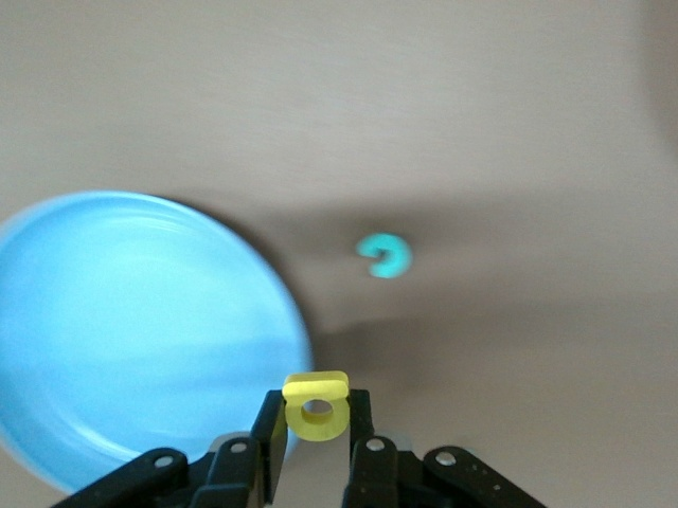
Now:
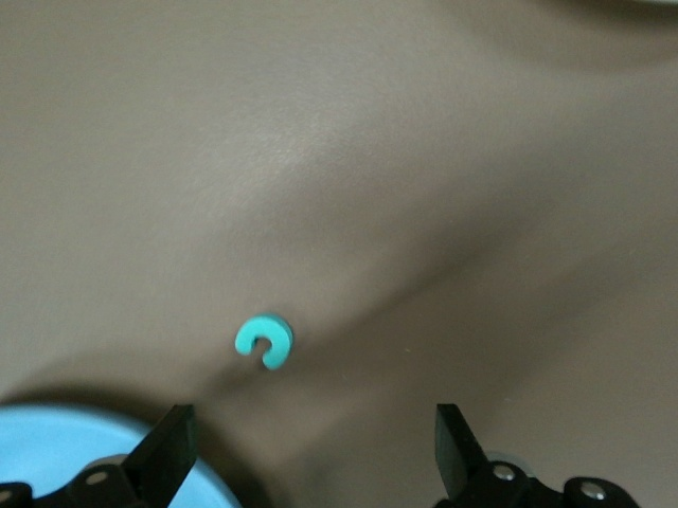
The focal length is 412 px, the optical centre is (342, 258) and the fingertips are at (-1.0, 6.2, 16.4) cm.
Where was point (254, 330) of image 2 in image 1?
[383, 243]
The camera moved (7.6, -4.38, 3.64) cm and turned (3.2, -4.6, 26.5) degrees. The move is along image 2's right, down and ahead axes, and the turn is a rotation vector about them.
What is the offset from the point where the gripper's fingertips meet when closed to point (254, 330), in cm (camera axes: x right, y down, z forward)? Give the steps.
In image 1: (383, 243)
Lens distortion: small
With the camera's turn undone = (383, 243) rotated by (-3.2, 4.6, -26.5) degrees = (410, 241)
Disparity in x = 410 - 254 = 156 px
Pixels from centre = 410 - 342 = 68 px
Depth = (focal length × move right - pixels from centre × move ahead) / disparity = (412 × 7.6 - 68 × 3.64) / 156 = (3131.2 - 247.52) / 156 = 2883.68 / 156 = 18.5 cm
Right of the camera = (x - centre x) × depth / focal length = (254 - 342) × 18.5 / 412 = -4.0 cm
Down from the camera = (y - centre y) × depth / focal length = (330 - 258) × 18.5 / 412 = 3.2 cm
From the fingertips = (right, down, depth) - fingertips = (-4.0, 3.2, 18.5) - (-1.0, 6.2, 16.4) = (-3.0, -3.0, 2.1) cm
Is that point where the fingertips would close? no
